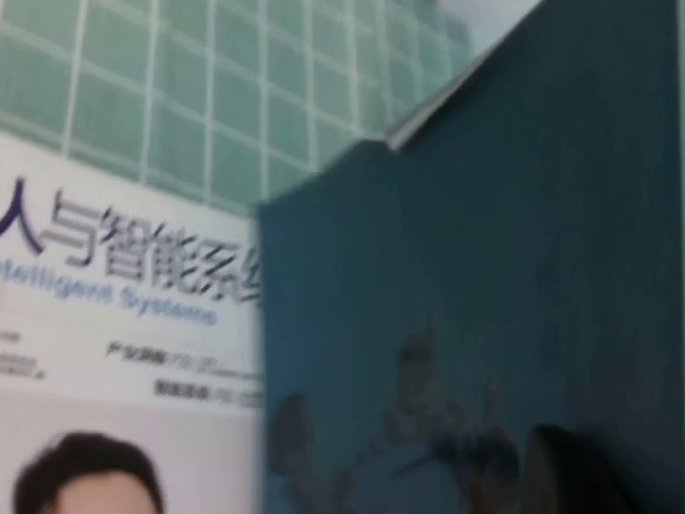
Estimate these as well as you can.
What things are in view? A white magazine cover with Chinese text, a dark blue printed cover or panel, and a tiled surface behind them.
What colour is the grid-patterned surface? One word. Green
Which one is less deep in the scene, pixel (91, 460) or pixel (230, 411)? pixel (91, 460)
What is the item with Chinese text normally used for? Reading articles
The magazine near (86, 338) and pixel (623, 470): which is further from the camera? magazine near (86, 338)
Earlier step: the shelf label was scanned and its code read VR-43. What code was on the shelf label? The shelf label's code was VR-43.
